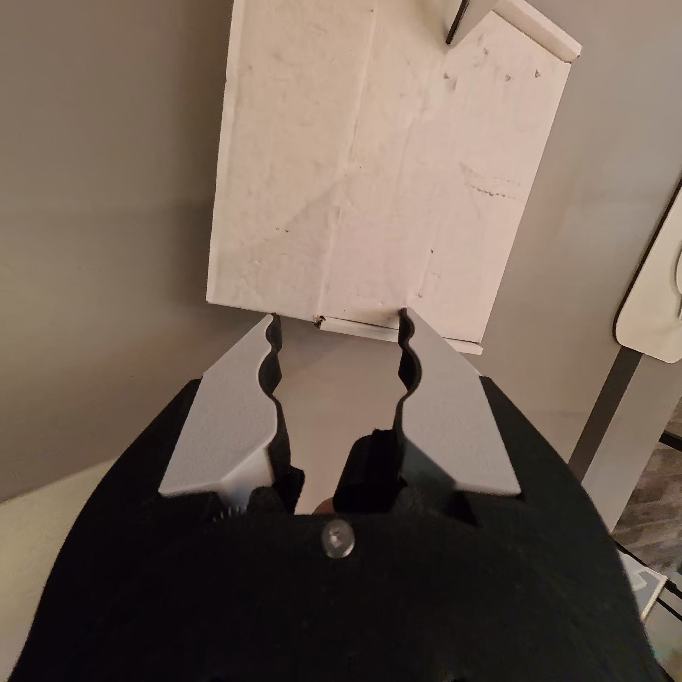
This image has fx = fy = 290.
### What's the range from the camera to the floor @ (649,480), in centimeters? Roughly is fine. Reply in plain English.
I'd estimate 225 cm.

### What's the distance to the surface at (670,621) from the camera position, in centimeters? Roughly is fine. Reply in plain English.
I'd say 323 cm.

### From the camera's viewpoint, is the surface at (88,331) closer in than the surface at (595,521)? Return a boolean.
False

